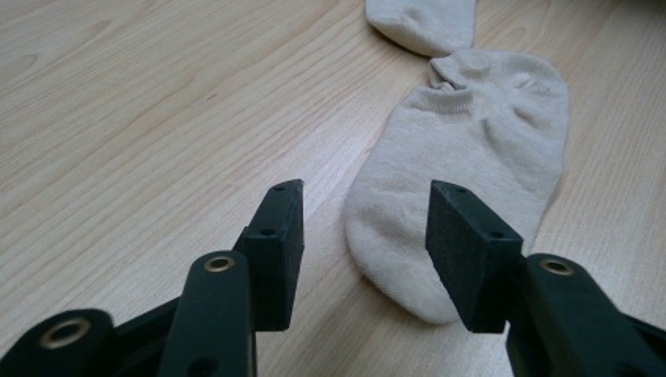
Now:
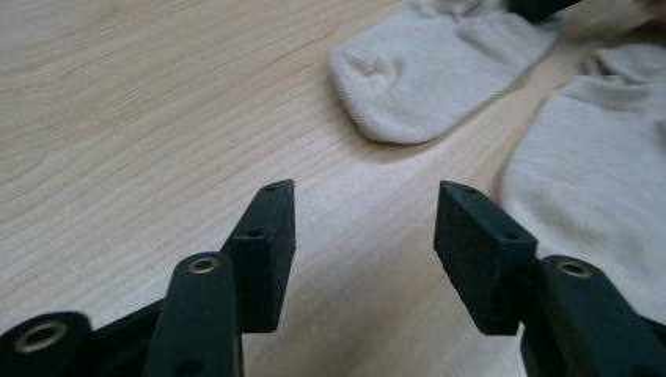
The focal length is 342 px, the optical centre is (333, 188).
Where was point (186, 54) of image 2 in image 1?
[38, 128]
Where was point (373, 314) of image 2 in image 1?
hidden
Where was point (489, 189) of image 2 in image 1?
[341, 212]
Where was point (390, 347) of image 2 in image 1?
out of view
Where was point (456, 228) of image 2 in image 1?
on the gripper
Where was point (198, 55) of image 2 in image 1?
[52, 127]
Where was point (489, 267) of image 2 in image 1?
on the gripper
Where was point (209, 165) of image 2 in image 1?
[63, 243]
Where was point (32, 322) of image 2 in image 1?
on the gripper
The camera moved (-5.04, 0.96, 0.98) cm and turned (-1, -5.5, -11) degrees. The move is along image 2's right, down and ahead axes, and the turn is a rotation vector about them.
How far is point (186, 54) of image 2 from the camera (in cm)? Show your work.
In image 1: (38, 128)
Lens distortion: small
With the camera's turn undone = (38, 128) rotated by (1, 5.5, 11) degrees = (106, 78)
Shift in x = 106 − 186 = -80 px
Pixels from centre = 106 − 333 = -227 px
Depth = (focal length × move right − pixels from centre × move ahead) ÷ shift = (342 × (-5.04) − (-227) × 0.98) ÷ (-80) = (-1723.68 − (-222.46)) ÷ (-80) = -1501.22 ÷ (-80) = 18.8 cm
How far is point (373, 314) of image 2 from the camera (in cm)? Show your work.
In image 1: hidden, so can't triangulate
Depth by eye ≈ 11.7 cm
